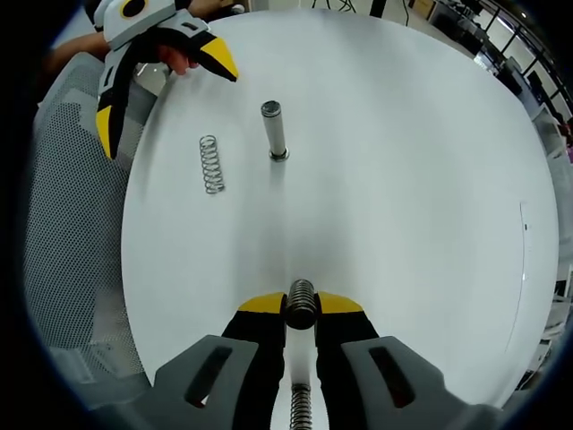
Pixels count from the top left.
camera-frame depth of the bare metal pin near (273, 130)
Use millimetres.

Around 111 mm.

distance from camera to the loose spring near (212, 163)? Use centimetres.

Around 15.0 cm.

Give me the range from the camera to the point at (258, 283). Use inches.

Around 5.1 in.

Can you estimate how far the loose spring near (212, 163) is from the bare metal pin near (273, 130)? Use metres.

Around 0.071 m.

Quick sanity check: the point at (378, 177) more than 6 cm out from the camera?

Yes.

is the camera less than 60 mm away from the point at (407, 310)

No.

